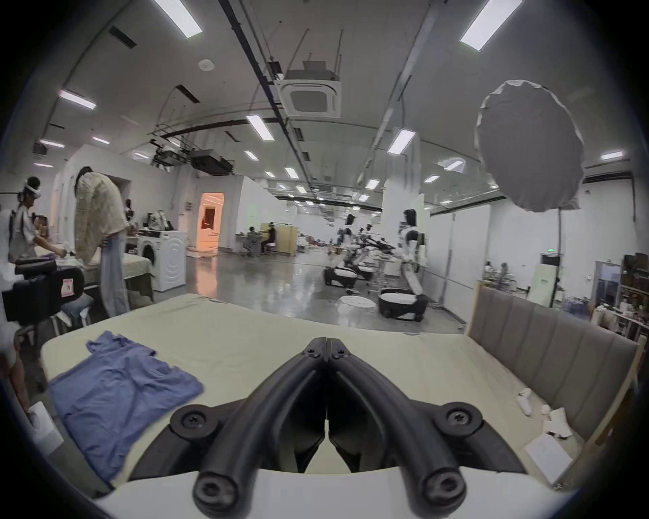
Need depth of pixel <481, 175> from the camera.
6.137 m

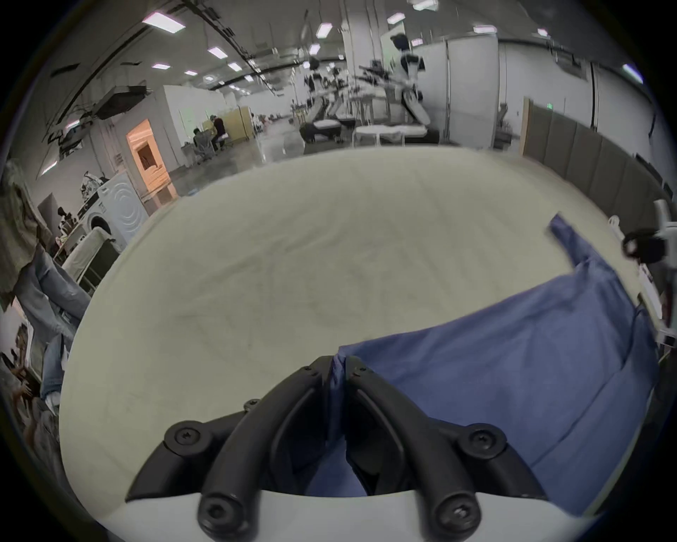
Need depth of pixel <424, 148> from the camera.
0.679 m

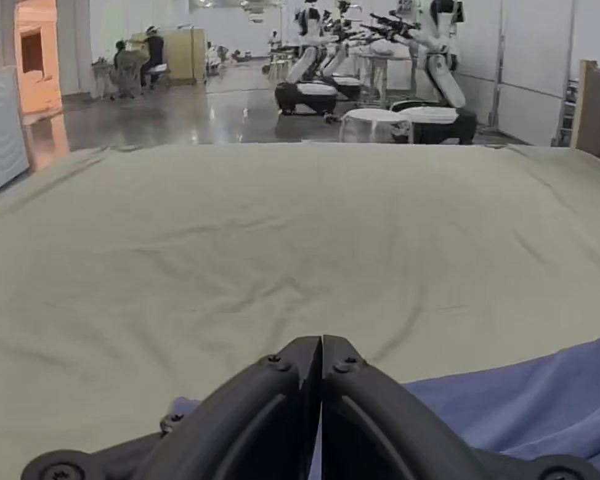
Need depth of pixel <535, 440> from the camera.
0.224 m

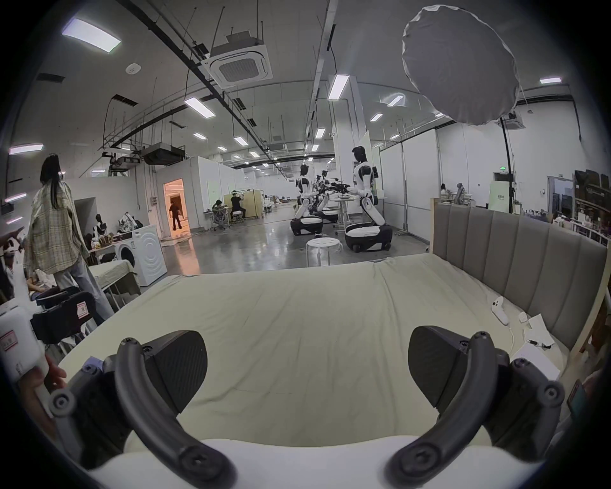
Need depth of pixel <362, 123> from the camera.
5.224 m

